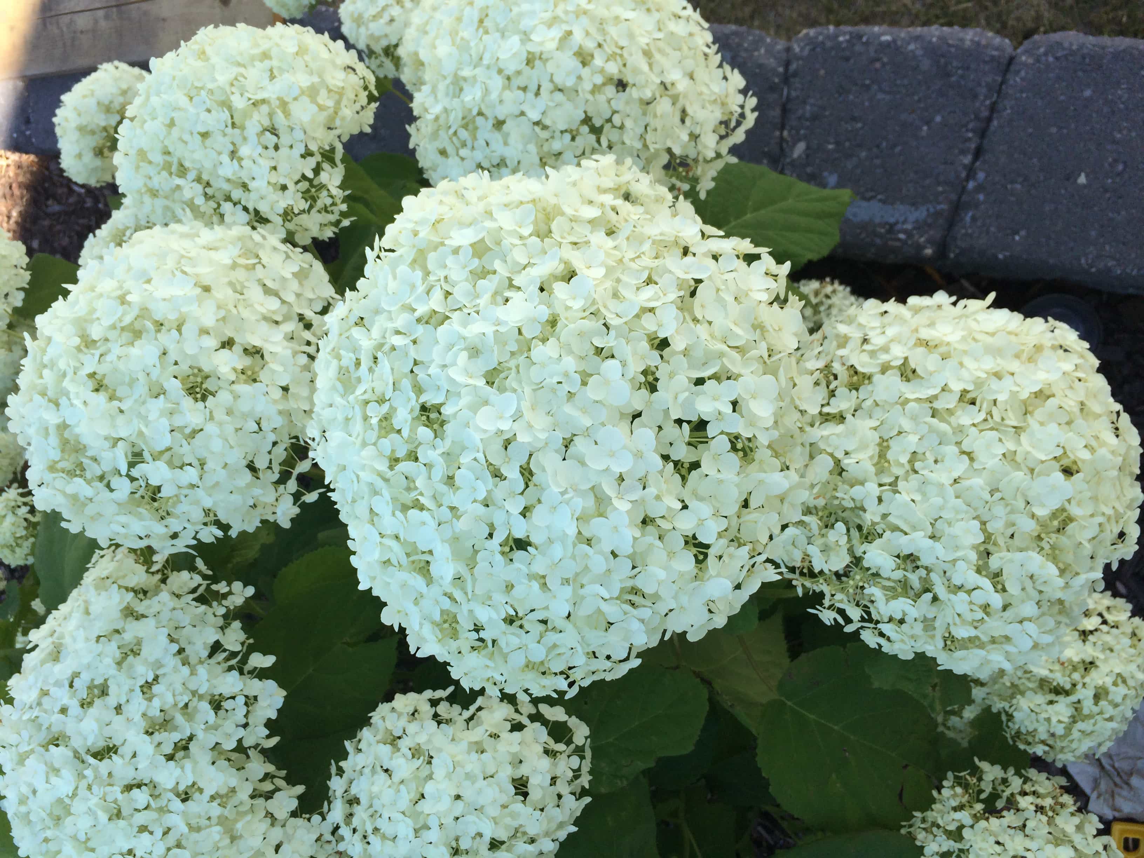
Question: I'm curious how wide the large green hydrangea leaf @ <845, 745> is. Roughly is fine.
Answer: about 11 cm

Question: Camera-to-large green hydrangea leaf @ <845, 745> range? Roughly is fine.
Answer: about 63 cm

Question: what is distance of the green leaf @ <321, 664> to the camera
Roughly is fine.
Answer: about 66 cm

